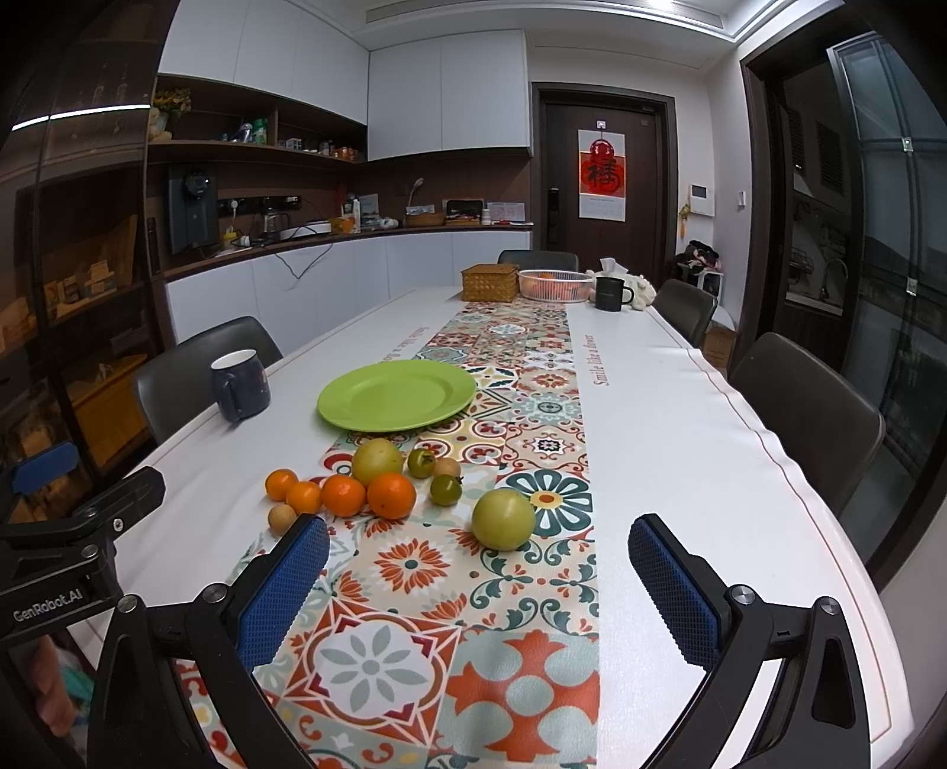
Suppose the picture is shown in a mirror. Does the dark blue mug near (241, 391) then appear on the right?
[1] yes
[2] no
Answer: 1
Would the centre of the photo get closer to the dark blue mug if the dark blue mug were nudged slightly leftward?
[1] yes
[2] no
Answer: 2
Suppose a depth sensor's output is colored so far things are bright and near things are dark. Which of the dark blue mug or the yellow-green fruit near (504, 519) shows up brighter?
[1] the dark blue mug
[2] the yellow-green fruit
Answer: 1
